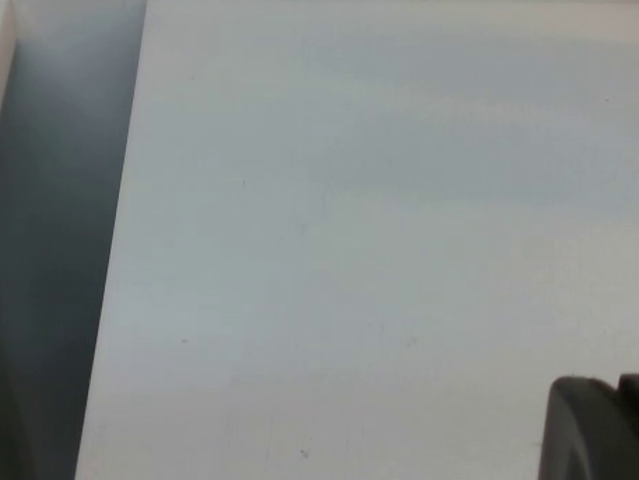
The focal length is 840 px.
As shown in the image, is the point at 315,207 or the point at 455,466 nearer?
the point at 455,466

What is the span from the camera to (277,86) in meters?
0.489

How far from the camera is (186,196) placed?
0.410 m

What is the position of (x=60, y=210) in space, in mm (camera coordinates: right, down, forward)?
(-211, -24, 680)

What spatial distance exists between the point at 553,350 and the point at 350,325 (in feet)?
0.267

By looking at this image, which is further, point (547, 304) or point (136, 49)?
point (136, 49)

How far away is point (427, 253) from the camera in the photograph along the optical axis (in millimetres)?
386

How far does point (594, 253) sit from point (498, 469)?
12.7 centimetres

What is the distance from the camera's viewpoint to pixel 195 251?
38.1cm

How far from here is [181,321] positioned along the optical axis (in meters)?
0.350

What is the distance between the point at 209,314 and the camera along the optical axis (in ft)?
1.161

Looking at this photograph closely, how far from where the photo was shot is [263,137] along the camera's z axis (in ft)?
1.475

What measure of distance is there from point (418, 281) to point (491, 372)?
2.17 inches

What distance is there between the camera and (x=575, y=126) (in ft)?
1.533

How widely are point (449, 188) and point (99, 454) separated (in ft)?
0.702

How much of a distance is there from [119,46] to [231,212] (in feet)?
0.794

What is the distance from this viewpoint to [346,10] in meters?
0.561

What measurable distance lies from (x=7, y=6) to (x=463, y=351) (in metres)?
0.395

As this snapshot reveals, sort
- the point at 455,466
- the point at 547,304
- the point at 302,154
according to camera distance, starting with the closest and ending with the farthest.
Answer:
the point at 455,466
the point at 547,304
the point at 302,154

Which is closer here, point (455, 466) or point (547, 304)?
point (455, 466)

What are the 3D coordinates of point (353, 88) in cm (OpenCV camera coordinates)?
(1.9, -8.8, 49.0)

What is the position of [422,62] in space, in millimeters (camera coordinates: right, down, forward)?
(63, -108, 514)

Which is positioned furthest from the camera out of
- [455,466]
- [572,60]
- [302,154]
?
[572,60]
